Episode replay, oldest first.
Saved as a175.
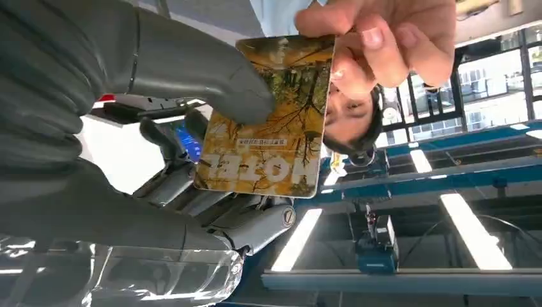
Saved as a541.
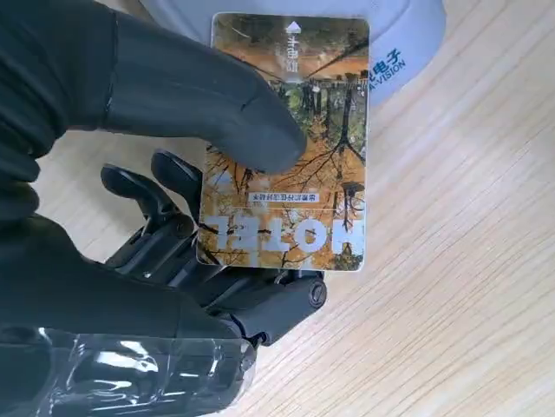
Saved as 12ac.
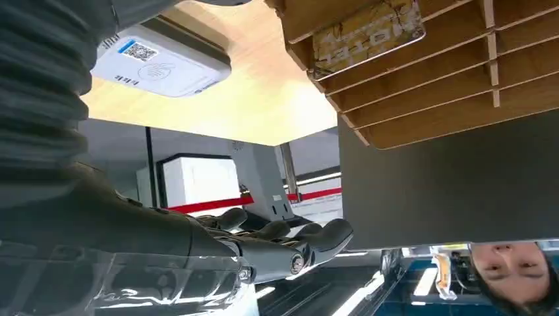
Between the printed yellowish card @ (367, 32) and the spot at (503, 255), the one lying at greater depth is the spot at (503, 255).
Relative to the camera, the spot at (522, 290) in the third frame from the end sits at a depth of 1.48 m.
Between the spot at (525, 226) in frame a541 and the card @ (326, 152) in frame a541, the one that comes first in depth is the card @ (326, 152) in frame a541.
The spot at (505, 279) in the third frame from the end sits 1.51 m from the camera.
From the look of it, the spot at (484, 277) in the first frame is 1.56 m from the camera.
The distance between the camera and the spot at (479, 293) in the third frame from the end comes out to 1.59 m.
